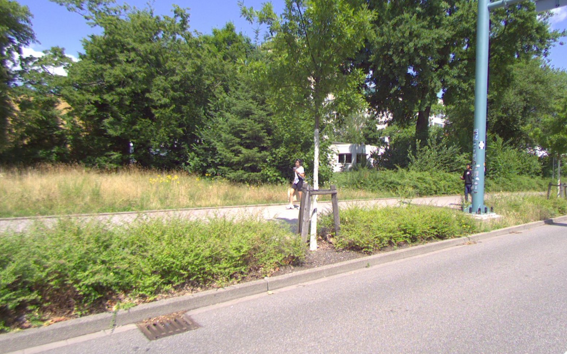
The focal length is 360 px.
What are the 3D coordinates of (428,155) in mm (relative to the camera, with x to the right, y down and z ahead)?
(8554, -1203, 21071)

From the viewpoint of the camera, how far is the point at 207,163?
68.2 feet

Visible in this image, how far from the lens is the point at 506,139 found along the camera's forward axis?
31.7 m

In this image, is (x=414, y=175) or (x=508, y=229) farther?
(x=414, y=175)

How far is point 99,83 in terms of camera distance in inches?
767

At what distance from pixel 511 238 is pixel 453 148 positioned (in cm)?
1416

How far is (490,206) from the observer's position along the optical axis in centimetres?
1070

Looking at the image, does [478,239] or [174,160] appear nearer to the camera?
[478,239]

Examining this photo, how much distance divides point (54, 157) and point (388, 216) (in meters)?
18.9

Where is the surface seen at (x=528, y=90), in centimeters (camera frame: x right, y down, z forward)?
(2009, -685, 2891)

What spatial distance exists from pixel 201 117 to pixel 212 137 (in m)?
3.36

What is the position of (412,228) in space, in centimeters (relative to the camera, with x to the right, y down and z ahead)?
(259, 99, 724)

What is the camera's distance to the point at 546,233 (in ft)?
29.5

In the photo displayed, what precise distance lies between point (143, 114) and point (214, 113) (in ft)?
15.3

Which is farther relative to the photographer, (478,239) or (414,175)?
(414,175)

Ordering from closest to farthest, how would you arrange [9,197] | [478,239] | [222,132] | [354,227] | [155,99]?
[354,227], [478,239], [9,197], [222,132], [155,99]

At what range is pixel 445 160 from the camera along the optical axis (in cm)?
2129

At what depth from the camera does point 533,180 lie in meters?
27.7

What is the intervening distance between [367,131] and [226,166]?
41.3m

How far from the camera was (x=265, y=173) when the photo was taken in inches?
679

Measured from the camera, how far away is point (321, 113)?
639 centimetres

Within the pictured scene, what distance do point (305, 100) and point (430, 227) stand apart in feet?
12.2

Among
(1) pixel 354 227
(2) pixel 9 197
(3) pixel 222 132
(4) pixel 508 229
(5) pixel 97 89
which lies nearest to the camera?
(1) pixel 354 227
